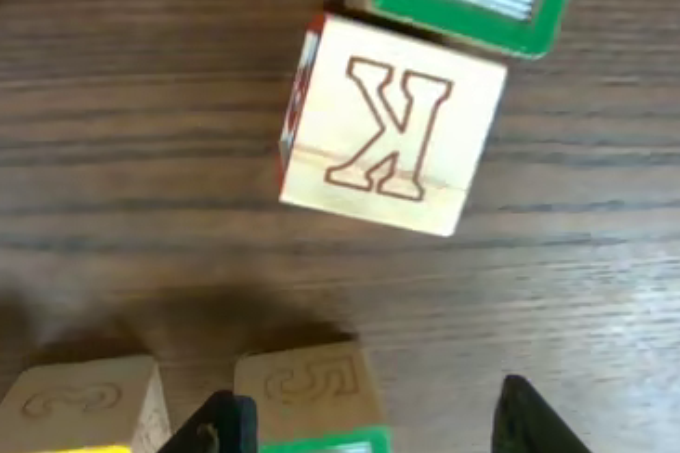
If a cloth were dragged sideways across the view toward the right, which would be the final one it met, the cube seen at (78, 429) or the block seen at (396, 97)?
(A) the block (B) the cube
(A) the block

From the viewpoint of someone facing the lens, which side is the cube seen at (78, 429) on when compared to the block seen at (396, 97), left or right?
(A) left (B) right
(B) right

